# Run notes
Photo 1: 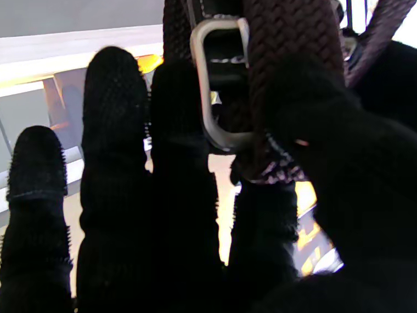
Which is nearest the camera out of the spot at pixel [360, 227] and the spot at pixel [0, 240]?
spot at pixel [360, 227]
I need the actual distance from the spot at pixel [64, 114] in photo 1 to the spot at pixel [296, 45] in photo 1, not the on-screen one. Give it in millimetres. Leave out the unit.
368
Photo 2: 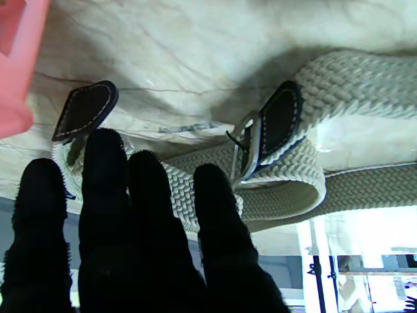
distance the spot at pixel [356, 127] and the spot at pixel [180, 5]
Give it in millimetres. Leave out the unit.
142
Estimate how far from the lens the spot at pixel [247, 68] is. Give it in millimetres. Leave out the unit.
146
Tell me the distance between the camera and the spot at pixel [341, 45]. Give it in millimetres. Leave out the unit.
132
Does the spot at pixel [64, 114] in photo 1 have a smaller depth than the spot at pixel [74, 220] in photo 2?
yes
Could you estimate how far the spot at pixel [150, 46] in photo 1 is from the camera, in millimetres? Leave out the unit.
498
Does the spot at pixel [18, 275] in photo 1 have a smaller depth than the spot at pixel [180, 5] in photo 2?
yes
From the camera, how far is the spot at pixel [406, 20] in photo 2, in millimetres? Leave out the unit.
124
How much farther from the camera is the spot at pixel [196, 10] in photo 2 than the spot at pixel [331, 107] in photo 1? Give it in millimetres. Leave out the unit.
44
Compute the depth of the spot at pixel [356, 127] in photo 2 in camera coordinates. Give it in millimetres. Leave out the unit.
202
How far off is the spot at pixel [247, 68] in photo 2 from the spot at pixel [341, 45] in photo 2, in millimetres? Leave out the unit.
40
